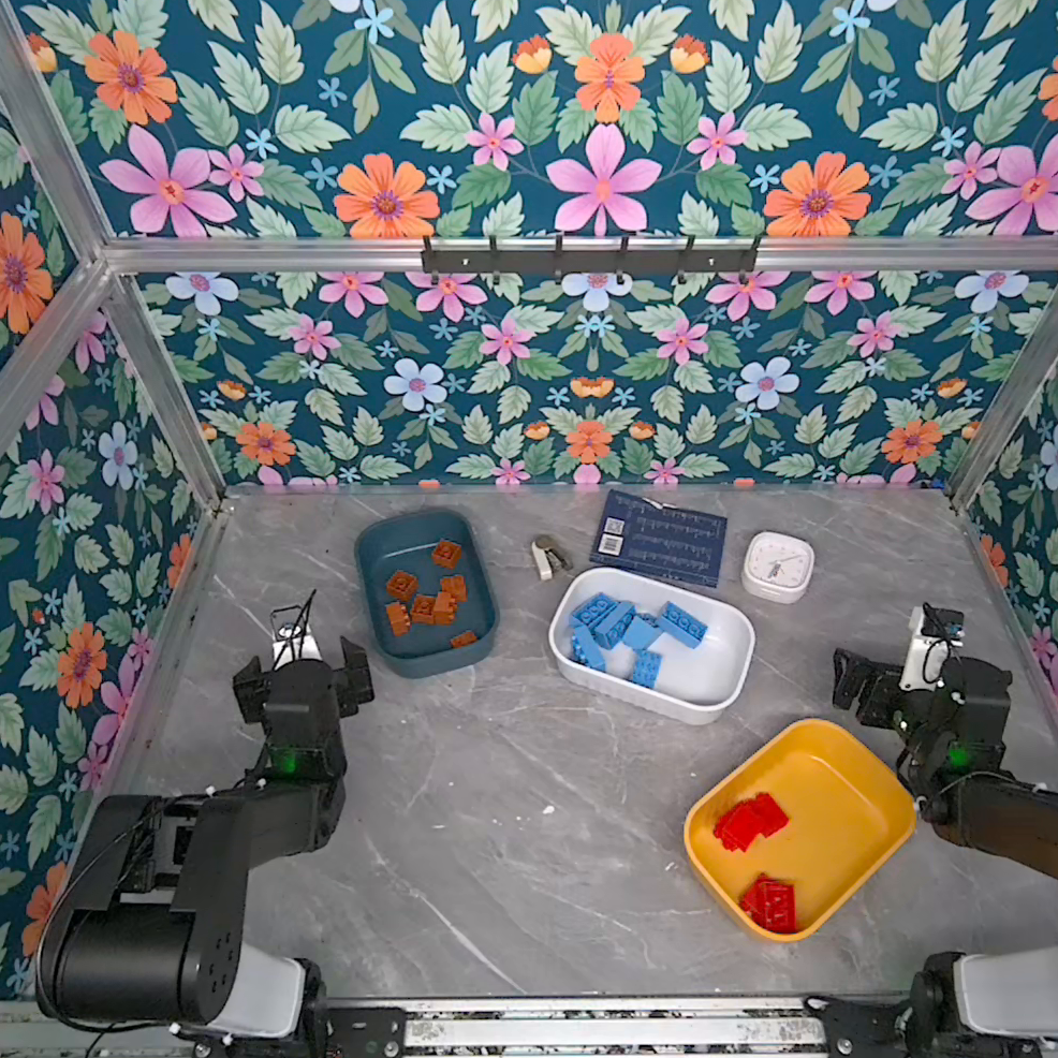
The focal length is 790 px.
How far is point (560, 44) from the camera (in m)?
0.782
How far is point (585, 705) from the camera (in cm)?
98.7
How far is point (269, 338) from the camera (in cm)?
105.1
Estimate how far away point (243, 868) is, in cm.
49.7
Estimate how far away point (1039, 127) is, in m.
0.849
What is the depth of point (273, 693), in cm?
70.7
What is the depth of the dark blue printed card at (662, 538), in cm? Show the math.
Endpoints: (598, 524), (725, 551)
Actual size ≈ 18.8 cm
Apparent size = √((725 - 598)² + (551 - 524)²) = 130 px
Depth = focal length × actual size / apparent size = 790 × 18.8 / 130 = 114.2 cm
